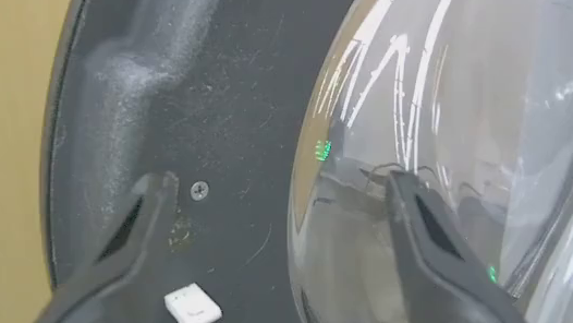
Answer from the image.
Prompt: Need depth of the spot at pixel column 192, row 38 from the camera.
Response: Its depth is about 0.189 m.

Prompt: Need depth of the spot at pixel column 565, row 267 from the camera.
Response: Its depth is about 0.258 m.

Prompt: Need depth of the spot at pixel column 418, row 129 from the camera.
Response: Its depth is about 0.222 m.

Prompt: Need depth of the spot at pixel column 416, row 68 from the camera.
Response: Its depth is about 0.222 m.

